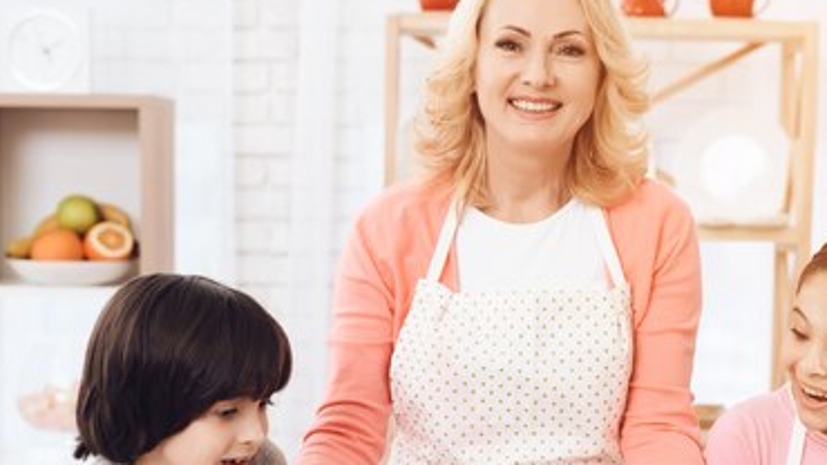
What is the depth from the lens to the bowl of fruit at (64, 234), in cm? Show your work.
Opposite edges: (6, 247), (139, 246)
True size parallel to the image plane ≈ 32.5 cm
Apparent size = √((139 - 6)² + (247 - 246)²) = 133 px
Focal length ≈ 1650 px
Distance from the camera = focal length · true size / apparent size = 1650 · 32.5 / 133 = 403.2 cm
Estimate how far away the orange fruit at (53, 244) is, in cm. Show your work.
Opposite edges: (30, 245), (83, 245)
True size parallel to the image plane ≈ 12.9 cm
Apparent size = 83 - 30 = 53 px
Distance from the camera = focal length · true size / apparent size = 1650 · 12.9 / 53 = 401.6 cm
